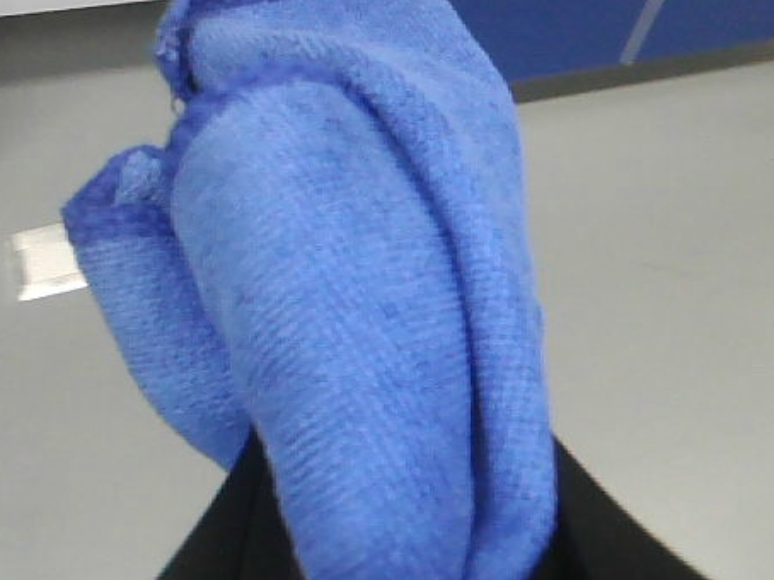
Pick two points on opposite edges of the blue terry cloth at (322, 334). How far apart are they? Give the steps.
Actual size ≈ 5.6 cm
Edge pixels: (125, 358), (540, 308)
Apparent size = sqrt((540 - 125)^2 + (358 - 308)^2) = 418 px
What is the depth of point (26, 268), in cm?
119.7
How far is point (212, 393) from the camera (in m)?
0.11
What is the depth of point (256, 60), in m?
0.11
